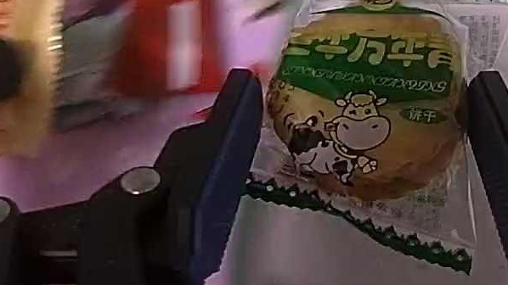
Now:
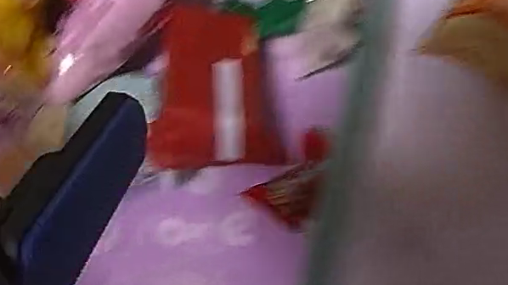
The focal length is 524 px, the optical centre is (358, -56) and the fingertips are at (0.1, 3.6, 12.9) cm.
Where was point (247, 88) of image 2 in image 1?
[200, 27]
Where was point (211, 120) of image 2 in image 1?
[165, 53]
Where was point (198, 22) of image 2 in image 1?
out of view
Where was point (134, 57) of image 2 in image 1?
[102, 2]
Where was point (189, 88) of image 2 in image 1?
[148, 27]
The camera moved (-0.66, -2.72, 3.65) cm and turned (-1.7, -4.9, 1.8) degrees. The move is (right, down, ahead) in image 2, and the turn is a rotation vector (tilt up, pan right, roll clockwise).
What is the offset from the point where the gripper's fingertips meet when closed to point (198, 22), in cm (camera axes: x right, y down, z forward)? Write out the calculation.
Match in image 1: out of view, so can't triangulate
Estimated depth ≈ 22.9 cm
Right of the camera ≈ -7.3 cm
Down from the camera ≈ 3.6 cm
Offset = (right, down, depth) - fingertips = (-7.3, 3.6, 22.9) - (0.1, 3.6, 12.9) = (-7.4, 0.0, 10.0) cm
Between the fingers? no
